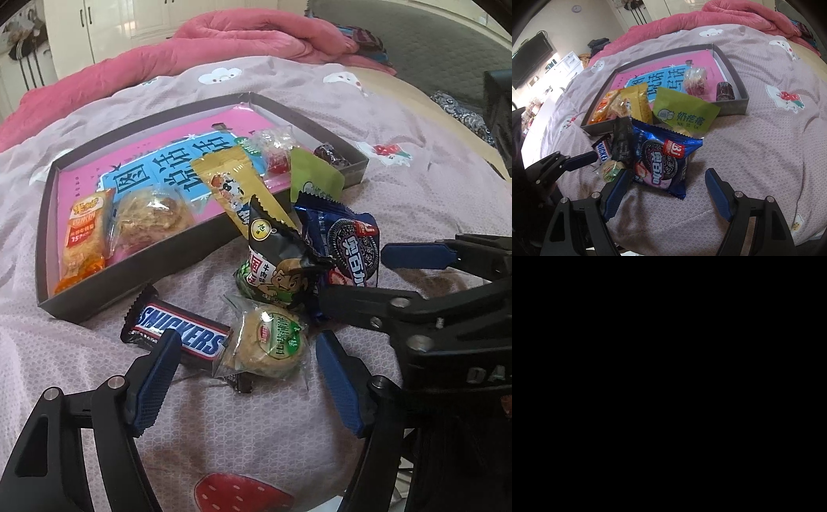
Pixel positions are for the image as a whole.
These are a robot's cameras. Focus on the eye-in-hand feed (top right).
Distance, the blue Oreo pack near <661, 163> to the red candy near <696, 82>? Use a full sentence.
The direct distance between the blue Oreo pack near <661, 163> and the red candy near <696, 82> works out to 12.4 cm.
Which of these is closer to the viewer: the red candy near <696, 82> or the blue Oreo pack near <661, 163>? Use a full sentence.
Between the blue Oreo pack near <661, 163> and the red candy near <696, 82>, the nearer to the camera turns out to be the blue Oreo pack.
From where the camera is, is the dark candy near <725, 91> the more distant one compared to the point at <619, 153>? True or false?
true
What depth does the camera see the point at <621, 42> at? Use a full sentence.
The point at <621, 42> lies at roughly 53.6 cm from the camera.
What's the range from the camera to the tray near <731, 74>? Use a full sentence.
The distance between the camera and the tray near <731, 74> comes out to 16.6 cm.
